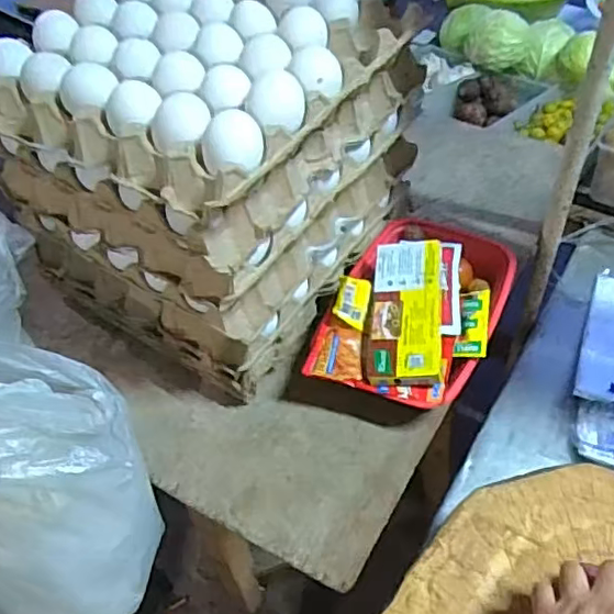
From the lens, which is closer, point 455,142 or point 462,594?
point 462,594

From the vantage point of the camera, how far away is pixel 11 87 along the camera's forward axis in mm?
526

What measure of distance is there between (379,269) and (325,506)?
22.3 centimetres

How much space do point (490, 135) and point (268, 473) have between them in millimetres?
536

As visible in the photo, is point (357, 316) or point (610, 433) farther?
point (610, 433)

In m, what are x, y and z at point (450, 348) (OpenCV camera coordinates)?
(0.127, 0.037, 0.559)

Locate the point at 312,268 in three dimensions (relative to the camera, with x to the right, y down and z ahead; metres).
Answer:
(0.006, -0.036, 0.601)

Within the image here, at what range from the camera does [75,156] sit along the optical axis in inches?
19.72

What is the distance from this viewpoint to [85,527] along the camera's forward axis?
0.467 meters

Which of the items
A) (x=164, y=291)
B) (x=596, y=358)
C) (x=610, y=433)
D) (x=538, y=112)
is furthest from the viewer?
(x=538, y=112)

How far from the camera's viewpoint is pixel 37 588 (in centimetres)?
48.4

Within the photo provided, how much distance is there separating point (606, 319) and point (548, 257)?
0.457 feet

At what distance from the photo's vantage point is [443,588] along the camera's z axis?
0.525m

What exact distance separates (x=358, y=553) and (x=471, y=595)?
0.352ft

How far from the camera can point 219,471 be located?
1.853 ft

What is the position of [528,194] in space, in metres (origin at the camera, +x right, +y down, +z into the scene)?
(0.261, -0.131, 0.744)

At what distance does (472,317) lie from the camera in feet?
1.931

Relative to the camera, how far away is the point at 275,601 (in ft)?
4.262

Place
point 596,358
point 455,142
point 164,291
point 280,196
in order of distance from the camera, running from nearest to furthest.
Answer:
point 280,196, point 164,291, point 596,358, point 455,142

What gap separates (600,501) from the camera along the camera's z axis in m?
0.564

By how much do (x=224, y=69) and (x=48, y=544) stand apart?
369mm

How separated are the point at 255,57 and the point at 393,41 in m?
0.116
